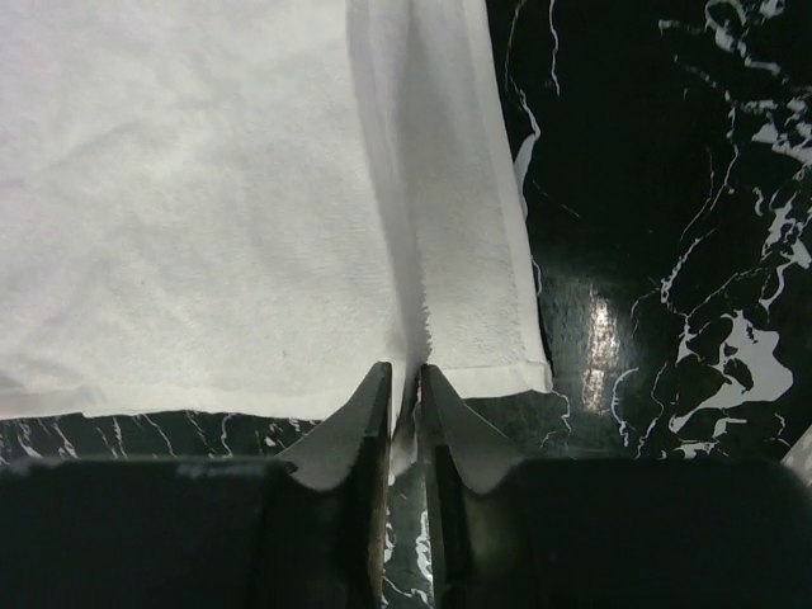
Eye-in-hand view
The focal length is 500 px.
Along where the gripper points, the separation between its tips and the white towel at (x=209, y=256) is 0.11 m.
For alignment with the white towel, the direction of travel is left.
